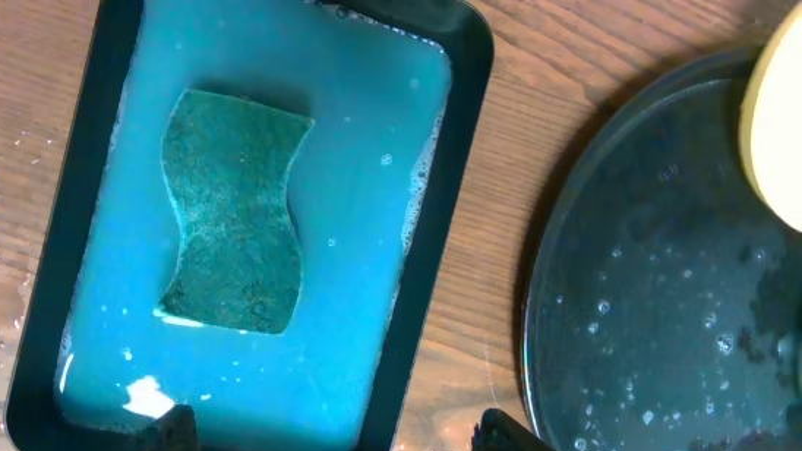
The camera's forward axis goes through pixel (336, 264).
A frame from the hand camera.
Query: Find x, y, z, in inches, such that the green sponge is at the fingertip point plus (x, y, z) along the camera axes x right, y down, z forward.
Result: [-2.0, -2.4, 5.8]
